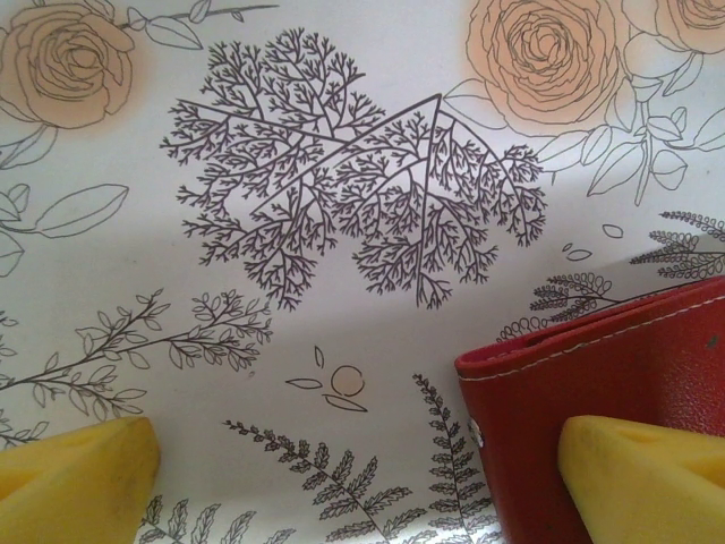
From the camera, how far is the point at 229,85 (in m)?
0.10

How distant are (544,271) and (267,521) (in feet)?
0.28

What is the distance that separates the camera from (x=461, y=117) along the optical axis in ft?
0.33

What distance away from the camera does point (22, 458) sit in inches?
2.67

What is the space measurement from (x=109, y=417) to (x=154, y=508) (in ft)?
0.07

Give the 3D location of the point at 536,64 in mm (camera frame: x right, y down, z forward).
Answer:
(40, -48, 102)

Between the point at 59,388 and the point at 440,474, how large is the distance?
8.7cm

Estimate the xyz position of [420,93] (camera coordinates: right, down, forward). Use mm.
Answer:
(12, -40, 99)

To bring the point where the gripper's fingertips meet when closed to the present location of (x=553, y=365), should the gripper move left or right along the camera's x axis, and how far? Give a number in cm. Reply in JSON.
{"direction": "right", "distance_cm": 3.7}

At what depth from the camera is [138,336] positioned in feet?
0.31

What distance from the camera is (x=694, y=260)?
0.351 ft

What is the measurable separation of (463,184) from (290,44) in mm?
49

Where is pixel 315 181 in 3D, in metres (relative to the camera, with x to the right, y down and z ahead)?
(-0.011, -0.020, 0.098)

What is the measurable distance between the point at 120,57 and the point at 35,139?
2.5 cm

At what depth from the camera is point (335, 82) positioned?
0.320 feet

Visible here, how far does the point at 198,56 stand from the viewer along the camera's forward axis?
95 millimetres

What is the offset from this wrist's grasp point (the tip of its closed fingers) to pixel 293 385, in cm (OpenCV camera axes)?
(-1.8, -0.9, 0.5)

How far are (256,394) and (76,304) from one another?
0.04m

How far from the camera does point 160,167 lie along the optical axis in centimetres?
9.5

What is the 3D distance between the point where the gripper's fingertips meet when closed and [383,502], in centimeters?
2.1

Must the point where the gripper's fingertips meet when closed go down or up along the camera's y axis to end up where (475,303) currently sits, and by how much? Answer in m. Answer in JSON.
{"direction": "up", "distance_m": 0.027}

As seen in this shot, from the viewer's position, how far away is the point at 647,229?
0.11 meters
